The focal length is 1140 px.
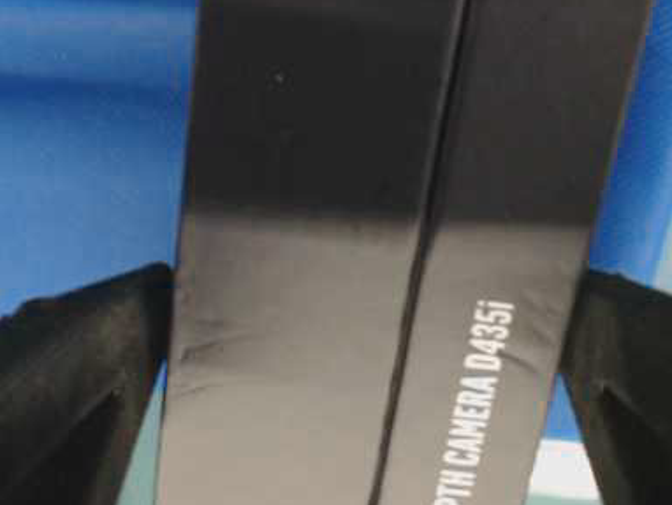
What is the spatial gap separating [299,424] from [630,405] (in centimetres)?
4.3

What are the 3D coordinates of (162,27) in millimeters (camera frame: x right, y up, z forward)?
(-35, 45, 231)

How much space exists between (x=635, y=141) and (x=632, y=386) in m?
0.107

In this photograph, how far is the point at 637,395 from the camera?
0.417 feet

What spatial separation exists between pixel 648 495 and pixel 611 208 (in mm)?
114

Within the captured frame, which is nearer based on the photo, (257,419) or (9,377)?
(9,377)

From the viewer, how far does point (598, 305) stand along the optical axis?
0.139 m

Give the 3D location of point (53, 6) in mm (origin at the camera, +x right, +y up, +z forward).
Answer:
(-56, 49, 231)

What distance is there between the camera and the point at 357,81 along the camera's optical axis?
130 mm

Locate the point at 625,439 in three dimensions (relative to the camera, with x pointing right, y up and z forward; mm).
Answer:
(34, -22, 133)

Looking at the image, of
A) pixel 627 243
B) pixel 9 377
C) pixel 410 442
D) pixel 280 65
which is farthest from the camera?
pixel 627 243

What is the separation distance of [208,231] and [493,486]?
0.052 meters

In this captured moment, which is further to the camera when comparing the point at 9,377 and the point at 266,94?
the point at 266,94

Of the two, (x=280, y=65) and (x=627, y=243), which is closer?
(x=280, y=65)

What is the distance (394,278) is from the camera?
14.1 centimetres

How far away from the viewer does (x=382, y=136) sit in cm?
13.3

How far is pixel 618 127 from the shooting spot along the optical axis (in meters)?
0.132

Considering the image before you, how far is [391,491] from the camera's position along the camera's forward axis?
154 mm

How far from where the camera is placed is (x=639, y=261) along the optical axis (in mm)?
236

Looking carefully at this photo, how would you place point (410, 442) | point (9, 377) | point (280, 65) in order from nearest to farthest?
point (9, 377) → point (280, 65) → point (410, 442)

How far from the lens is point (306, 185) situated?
0.136 metres

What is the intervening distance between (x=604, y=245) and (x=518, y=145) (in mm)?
109

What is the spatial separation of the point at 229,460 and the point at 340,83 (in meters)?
0.053
